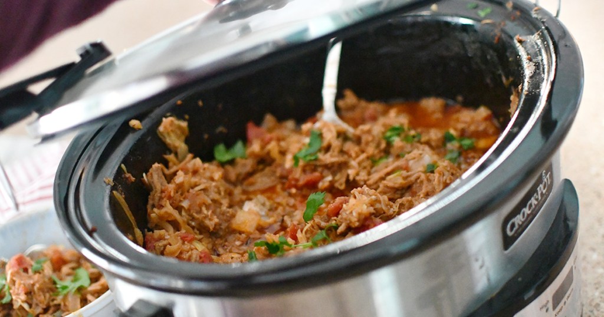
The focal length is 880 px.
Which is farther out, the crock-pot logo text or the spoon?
the spoon

